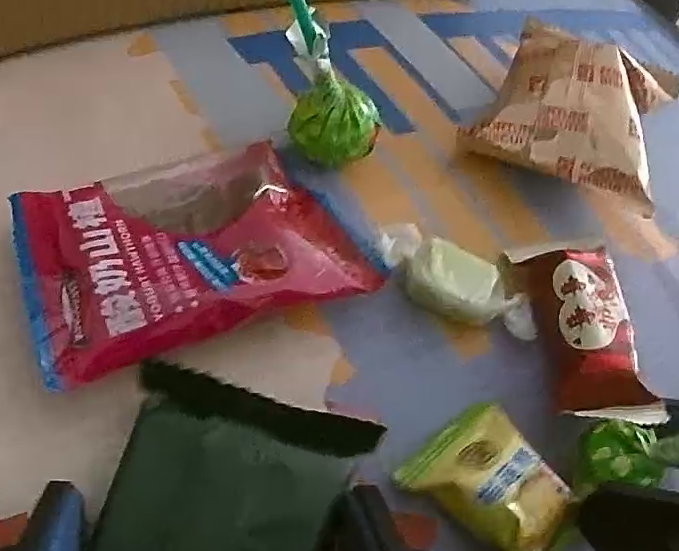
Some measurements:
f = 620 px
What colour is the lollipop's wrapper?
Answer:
The lollipop's wrapper is green.
How far does the camera sit from the pale green candy at (450, 279)?
Answer:
0.155m
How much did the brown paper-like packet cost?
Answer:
Can't tell from the photo.
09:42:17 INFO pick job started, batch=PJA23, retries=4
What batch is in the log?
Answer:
PJA23
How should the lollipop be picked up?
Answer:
Gently, by its stick.
